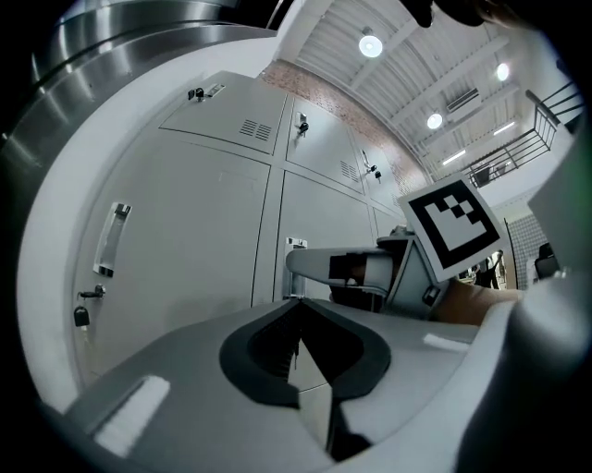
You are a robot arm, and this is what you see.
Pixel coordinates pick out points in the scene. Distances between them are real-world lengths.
The direct distance between pixel (288, 108) and pixel (240, 163) works out to 322 millimeters.
From pixel (238, 148) to pixel (189, 156) it is 95 millimeters.
Straight-line distance, pixel (252, 226) to pixel (321, 193): 177 millimeters.
